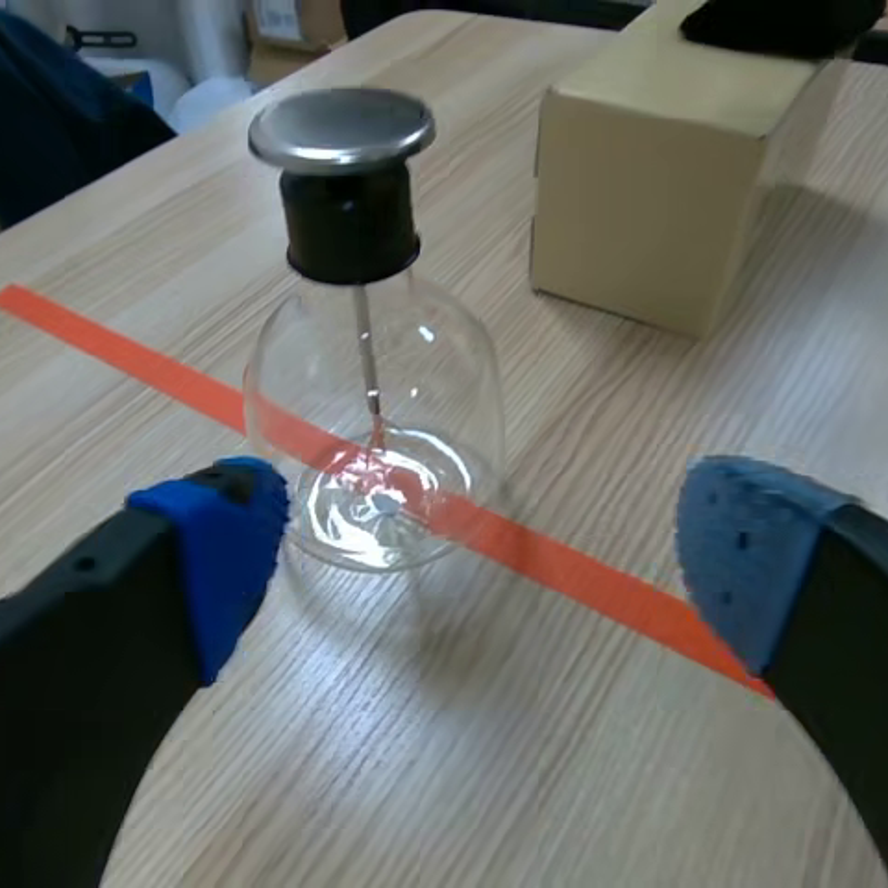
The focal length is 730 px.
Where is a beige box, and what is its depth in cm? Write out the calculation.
Position in the image: (668, 137)
Edges: (540, 111), (758, 204)
Apparent size = sqrt((758 - 540)**2 + (204 - 111)**2) = 237 px
Actual size ~ 10.2 cm
Distance = focal length * actual size / apparent size = 730 * 10.2 / 237 = 31.4 cm
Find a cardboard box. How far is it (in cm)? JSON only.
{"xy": [311, 26], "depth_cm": 201.9}
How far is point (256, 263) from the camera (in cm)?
43.1
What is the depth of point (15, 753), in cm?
7.2
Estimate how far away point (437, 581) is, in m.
0.273
